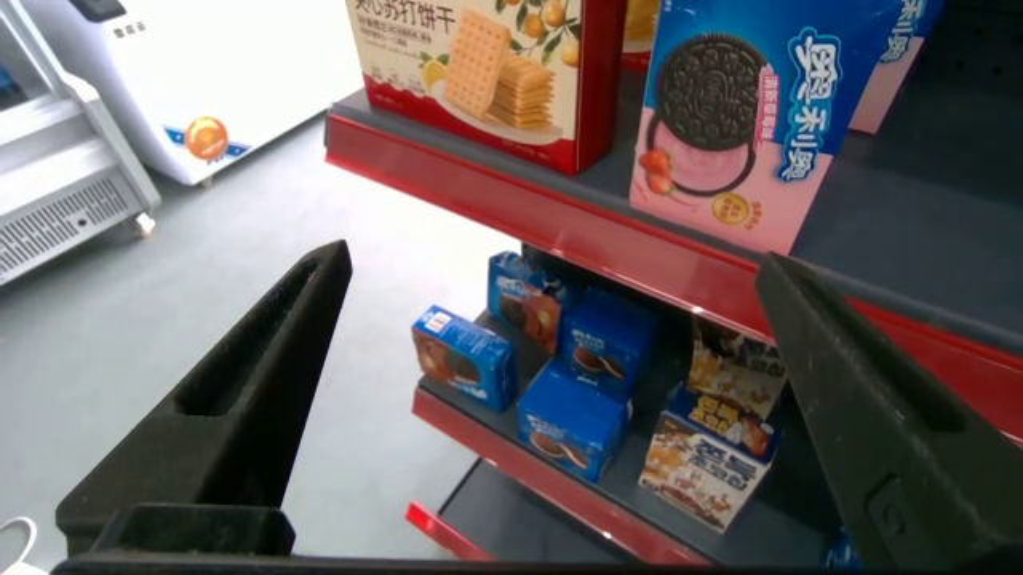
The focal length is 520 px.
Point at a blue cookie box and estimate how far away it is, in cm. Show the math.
Position in the image: (609, 326)
Edge pixels: (565, 318), (646, 359)
Apparent span = √((646 - 565)² + (359 - 318)²) = 91 px
Real span ≈ 11.2 cm
Depth = focal length × real span / apparent span = 520 × 11.2 / 91 = 64.0 cm
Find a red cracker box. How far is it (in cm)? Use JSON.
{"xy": [496, 69], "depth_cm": 31.7}
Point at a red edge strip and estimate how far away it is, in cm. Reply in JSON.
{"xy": [587, 505], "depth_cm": 61.4}
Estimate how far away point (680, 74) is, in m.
0.245
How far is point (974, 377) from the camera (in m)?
0.247
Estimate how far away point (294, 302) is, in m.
0.106
